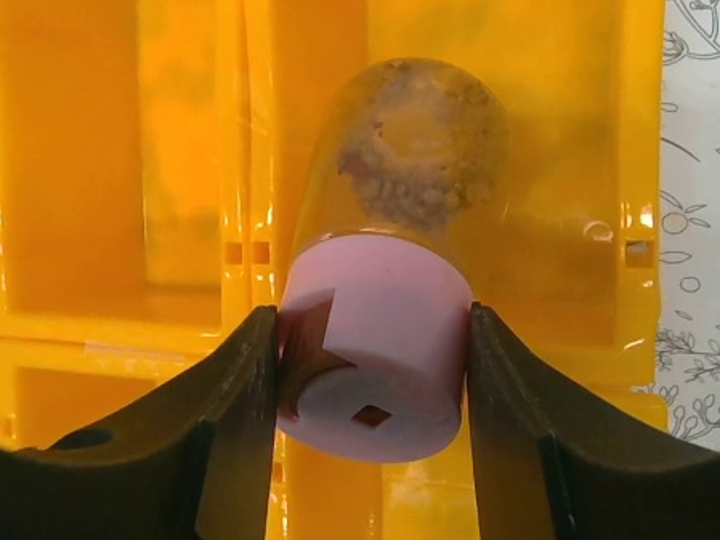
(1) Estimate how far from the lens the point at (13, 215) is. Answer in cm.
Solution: Roughly 25.2 cm
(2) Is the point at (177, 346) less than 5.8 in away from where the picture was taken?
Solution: Nope
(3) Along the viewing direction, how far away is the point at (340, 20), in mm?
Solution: Roughly 237 mm
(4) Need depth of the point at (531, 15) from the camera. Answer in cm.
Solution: Roughly 23.0 cm
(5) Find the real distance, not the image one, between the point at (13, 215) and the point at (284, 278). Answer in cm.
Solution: Roughly 12.6 cm
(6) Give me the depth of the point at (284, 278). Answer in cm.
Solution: Roughly 20.1 cm
